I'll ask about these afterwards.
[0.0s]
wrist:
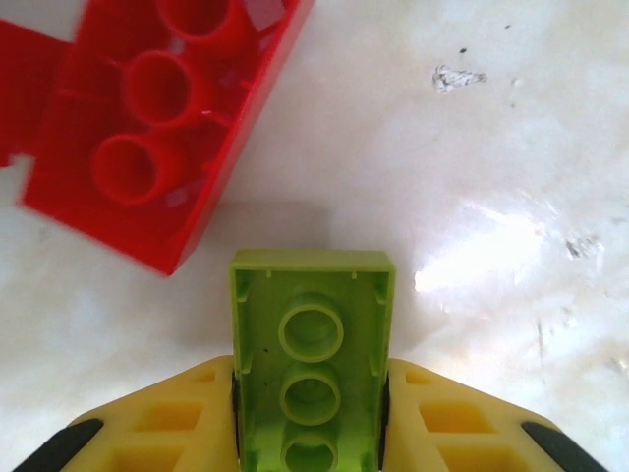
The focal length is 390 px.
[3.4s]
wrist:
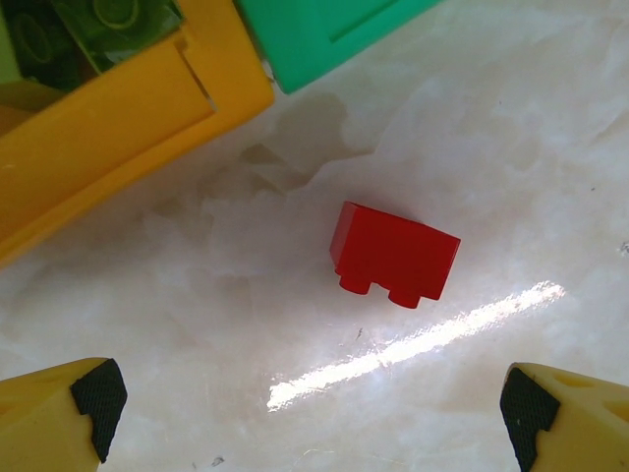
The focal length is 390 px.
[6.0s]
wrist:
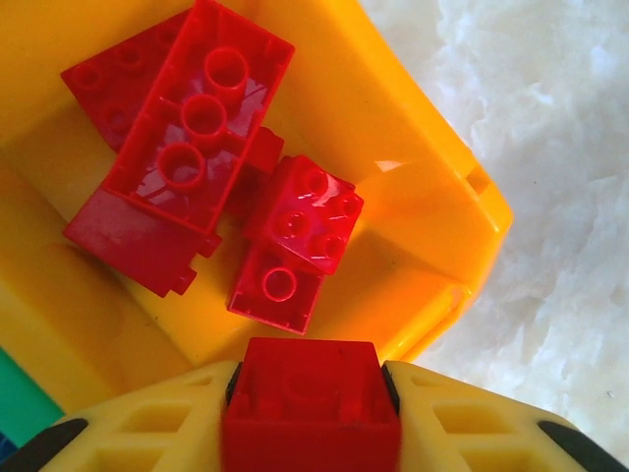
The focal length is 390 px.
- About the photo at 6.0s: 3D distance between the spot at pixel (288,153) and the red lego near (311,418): 12 centimetres
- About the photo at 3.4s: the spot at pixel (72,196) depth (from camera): 10 centimetres
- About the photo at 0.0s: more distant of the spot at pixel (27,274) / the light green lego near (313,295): the spot at pixel (27,274)
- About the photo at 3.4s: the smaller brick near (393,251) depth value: 11 centimetres
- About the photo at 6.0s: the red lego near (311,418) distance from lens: 7 centimetres
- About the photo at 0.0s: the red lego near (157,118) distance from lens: 7 centimetres
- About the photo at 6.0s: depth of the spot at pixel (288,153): 17 centimetres
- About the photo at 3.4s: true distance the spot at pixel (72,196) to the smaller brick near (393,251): 9 centimetres
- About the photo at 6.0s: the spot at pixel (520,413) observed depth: 7 centimetres
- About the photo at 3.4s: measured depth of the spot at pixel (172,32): 9 centimetres
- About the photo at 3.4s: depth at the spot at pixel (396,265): 11 centimetres
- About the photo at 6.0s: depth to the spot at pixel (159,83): 11 centimetres
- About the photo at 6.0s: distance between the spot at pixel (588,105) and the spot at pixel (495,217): 17 centimetres
